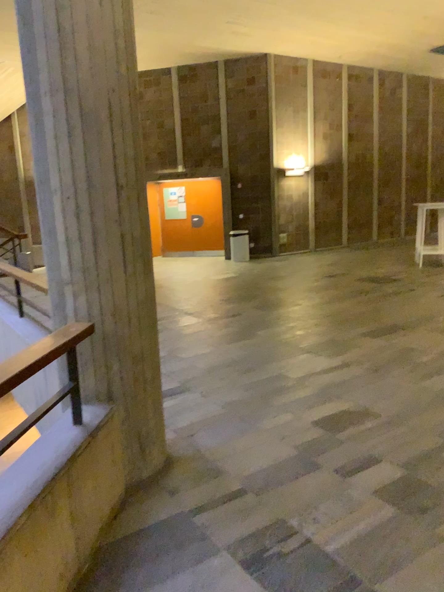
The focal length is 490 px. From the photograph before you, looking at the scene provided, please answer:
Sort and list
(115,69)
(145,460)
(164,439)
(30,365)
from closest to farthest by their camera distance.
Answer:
1. (30,365)
2. (115,69)
3. (145,460)
4. (164,439)

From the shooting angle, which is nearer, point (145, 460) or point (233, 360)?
point (145, 460)

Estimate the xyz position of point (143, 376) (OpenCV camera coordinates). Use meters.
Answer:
(-0.40, 0.45, 2.55)

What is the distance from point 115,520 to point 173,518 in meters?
0.27

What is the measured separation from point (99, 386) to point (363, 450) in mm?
1523

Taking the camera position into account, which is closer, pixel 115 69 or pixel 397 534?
pixel 397 534

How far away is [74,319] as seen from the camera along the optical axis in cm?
235

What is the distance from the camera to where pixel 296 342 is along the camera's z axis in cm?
493

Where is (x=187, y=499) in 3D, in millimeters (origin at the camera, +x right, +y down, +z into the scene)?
(-166, 1035, 2422)

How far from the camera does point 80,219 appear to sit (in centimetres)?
228

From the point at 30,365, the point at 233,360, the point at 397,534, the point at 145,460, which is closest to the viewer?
the point at 30,365

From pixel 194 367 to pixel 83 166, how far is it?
8.21ft

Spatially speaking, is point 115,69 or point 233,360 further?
point 233,360

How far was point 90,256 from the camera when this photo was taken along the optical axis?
2.31m

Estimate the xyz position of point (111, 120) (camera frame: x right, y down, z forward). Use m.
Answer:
(-0.50, -0.77, 2.25)

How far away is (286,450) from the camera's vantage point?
285cm

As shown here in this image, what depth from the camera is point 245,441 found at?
2.98 meters

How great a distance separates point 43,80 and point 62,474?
1.68 m

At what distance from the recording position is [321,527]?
2.17 m

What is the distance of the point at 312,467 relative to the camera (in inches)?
105

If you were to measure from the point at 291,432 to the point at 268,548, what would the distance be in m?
1.06

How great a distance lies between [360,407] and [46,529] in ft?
7.52

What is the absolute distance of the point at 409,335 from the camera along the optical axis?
16.1 ft
